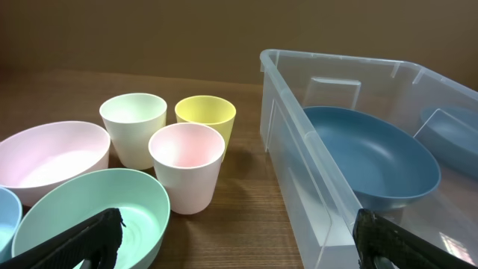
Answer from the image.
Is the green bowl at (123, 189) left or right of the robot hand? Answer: From what I can see, left.
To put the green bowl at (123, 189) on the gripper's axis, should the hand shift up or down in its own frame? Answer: For pointing at the green bowl at (123, 189), the required vertical shift in gripper coordinates is down.
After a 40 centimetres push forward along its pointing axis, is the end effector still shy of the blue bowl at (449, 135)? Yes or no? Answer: No
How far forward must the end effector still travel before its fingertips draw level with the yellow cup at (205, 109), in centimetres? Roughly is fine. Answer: 25 centimetres or so.
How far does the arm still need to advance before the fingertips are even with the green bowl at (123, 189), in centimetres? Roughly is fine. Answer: That'd be 14 centimetres.
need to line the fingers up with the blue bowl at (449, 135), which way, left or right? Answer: Right, no doubt.
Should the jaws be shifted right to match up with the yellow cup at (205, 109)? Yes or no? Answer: No
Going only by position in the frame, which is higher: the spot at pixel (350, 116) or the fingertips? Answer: In the frame, the spot at pixel (350, 116) appears higher than the fingertips.
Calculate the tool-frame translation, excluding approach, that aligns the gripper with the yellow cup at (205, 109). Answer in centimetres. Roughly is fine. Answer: It's 5 centimetres left and 5 centimetres down in the gripper's frame.
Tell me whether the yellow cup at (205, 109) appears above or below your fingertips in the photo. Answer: The yellow cup at (205, 109) appears above the fingertips in the photo.
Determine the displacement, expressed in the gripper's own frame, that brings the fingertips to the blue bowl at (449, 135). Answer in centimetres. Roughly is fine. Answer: Using the gripper's own axes, the move from the fingertips to the blue bowl at (449, 135) is 30 centimetres right, 8 centimetres down and 23 centimetres forward.
